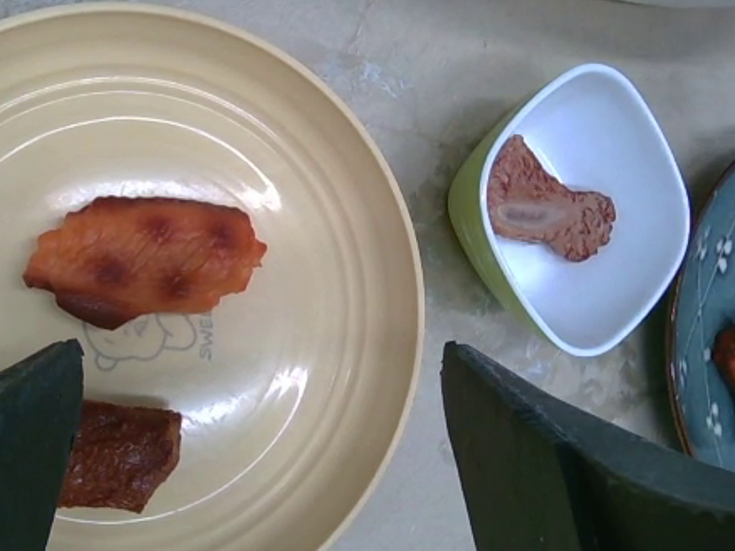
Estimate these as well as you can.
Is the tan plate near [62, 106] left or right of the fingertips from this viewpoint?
left
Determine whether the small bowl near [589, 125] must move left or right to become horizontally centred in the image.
left
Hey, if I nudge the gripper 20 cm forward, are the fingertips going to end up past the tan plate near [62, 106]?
yes
